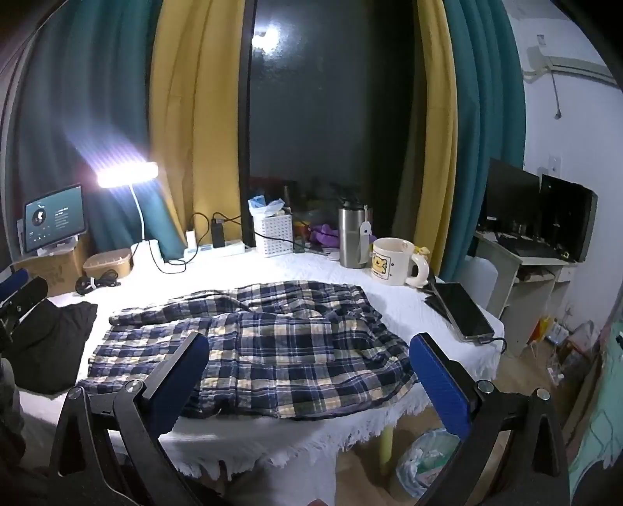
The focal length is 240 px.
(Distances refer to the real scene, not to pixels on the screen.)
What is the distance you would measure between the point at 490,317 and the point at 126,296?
2.645 ft

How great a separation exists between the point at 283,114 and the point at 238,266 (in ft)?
1.594

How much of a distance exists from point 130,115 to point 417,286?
2.638 feet

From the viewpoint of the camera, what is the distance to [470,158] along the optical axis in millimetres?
667

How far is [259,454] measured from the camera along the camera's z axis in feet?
0.739

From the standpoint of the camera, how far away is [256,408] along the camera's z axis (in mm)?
221

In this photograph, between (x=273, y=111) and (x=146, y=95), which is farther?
(x=273, y=111)

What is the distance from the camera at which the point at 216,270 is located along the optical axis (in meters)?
0.599

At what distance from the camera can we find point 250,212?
68.7 cm

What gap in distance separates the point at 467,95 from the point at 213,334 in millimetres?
1044

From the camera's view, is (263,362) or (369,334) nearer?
(263,362)

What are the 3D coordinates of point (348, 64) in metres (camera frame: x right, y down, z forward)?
(0.138, -0.717, 0.616)

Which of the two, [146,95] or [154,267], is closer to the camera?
[146,95]

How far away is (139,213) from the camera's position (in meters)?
0.549

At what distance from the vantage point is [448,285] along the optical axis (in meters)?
0.446

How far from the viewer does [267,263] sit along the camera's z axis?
0.632 m

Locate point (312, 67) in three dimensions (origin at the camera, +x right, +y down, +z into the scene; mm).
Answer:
(12, -658, 592)
